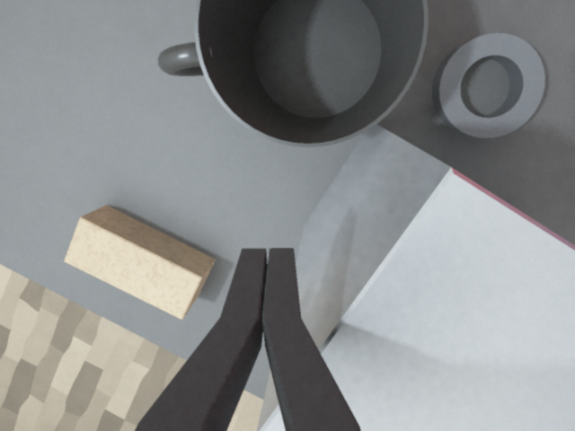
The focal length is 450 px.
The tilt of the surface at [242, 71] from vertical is 6°.
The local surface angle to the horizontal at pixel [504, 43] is 0°.
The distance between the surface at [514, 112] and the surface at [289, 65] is 12.6 cm.
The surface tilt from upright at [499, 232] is 90°.
